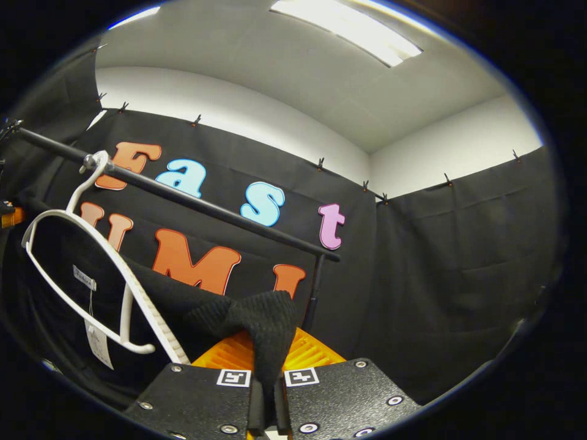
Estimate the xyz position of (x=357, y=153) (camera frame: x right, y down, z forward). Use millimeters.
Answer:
(905, -1030, 2464)

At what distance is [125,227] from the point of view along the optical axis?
0.629 m

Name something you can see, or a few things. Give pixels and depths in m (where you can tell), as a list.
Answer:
- white hanger (109,262)
- white tag (85,278)
- black rail (194,201): 0.233 m

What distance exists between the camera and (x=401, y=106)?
5.488 ft

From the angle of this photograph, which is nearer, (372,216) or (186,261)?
(186,261)

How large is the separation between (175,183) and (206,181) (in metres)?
0.153

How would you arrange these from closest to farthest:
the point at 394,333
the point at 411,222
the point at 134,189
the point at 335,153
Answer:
the point at 134,189, the point at 394,333, the point at 411,222, the point at 335,153

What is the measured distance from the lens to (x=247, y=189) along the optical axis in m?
0.964

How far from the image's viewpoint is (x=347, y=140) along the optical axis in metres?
2.429

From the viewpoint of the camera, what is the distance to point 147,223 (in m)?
0.694

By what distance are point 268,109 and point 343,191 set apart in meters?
1.353

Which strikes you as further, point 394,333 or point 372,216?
point 372,216

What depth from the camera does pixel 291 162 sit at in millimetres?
1151

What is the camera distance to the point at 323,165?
4.526 feet

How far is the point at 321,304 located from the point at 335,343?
31.1 cm

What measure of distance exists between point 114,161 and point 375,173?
8.438ft

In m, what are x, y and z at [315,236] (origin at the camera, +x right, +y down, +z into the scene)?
(0.119, 0.102, 1.058)

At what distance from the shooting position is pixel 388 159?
7.164ft
